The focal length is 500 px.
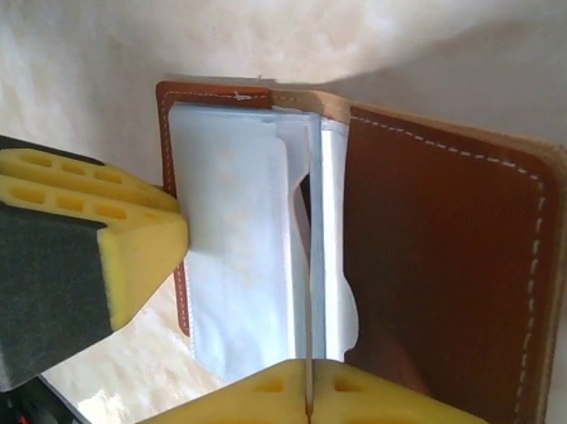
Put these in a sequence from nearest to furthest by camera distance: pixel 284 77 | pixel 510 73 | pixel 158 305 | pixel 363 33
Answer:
pixel 510 73
pixel 363 33
pixel 284 77
pixel 158 305

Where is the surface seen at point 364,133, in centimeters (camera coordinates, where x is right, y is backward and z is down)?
(1.9, -11.3, -1.8)

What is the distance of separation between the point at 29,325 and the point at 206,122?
7.7 cm

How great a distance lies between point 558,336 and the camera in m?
0.107

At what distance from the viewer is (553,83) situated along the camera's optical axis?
0.094m

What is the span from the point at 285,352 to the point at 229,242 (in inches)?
1.51

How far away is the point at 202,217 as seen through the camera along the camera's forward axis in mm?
167

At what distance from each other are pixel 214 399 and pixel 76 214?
0.289 ft

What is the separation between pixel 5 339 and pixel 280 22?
0.385ft

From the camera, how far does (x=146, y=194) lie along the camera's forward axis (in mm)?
179

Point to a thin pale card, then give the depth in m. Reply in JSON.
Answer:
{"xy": [309, 268], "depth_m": 0.138}

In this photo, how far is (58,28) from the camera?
0.230m

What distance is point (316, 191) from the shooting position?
0.131 meters

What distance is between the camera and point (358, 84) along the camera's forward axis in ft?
0.413

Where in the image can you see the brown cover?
(447, 254)

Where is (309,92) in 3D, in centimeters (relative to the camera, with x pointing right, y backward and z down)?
(0.7, -13.6, -3.3)

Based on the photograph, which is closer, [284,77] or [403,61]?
[403,61]

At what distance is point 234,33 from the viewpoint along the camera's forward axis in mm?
152
